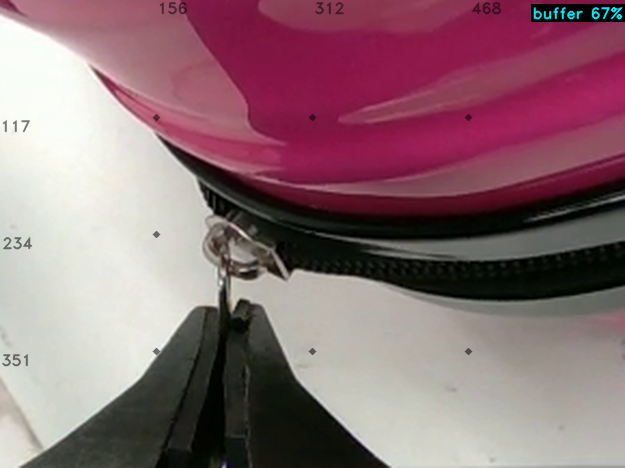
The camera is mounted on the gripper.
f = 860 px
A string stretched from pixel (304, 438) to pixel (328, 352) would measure 0.164 metres.
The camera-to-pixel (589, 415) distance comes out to 0.211 metres.
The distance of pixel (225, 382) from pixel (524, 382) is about 0.132 metres.
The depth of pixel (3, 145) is 0.358 metres.
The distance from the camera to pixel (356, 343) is 0.248 metres.
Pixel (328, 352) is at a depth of 0.252 metres.
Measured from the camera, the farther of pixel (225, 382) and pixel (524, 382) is pixel (524, 382).
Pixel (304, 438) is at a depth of 0.089 metres.
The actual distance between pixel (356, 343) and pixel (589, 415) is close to 0.067 metres.
